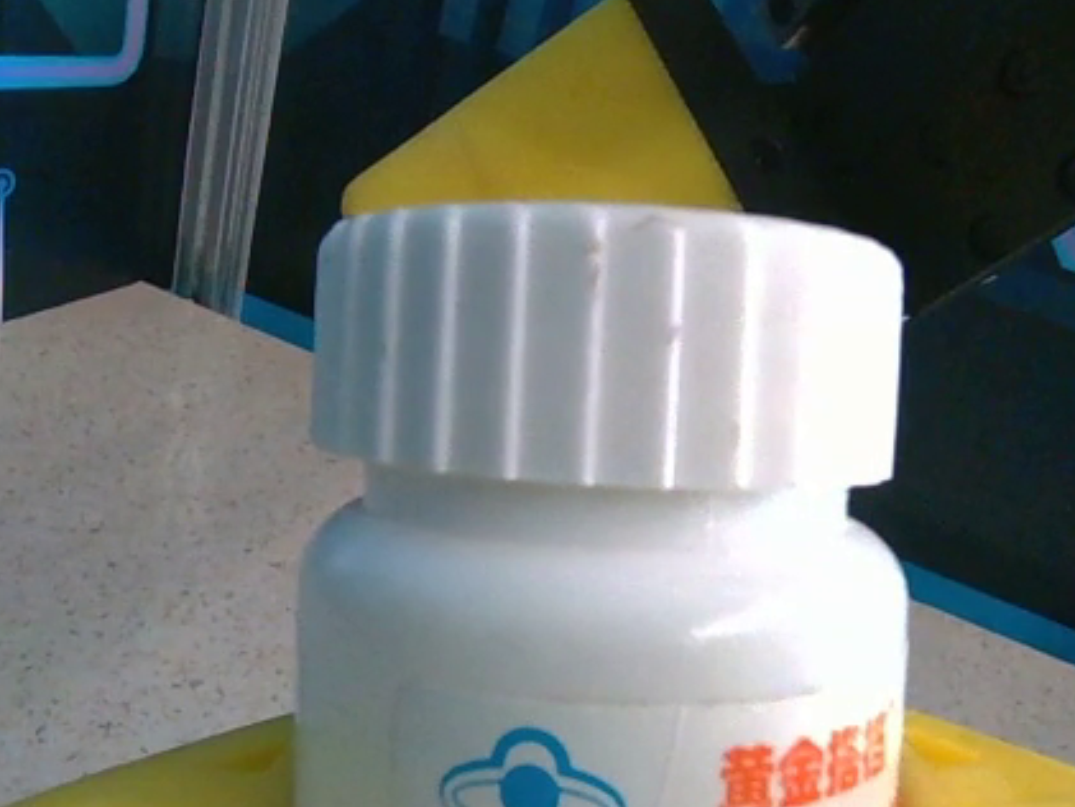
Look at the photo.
To head to the ribbed white cap near 501,340, should the white plastic pill bottle move down or up in the image?
A. up B. down
Answer: A.
Hey, can you tell me if the ribbed white cap near 501,340 is narrower than 1.5 inches?
A. No B. Yes
Answer: B.
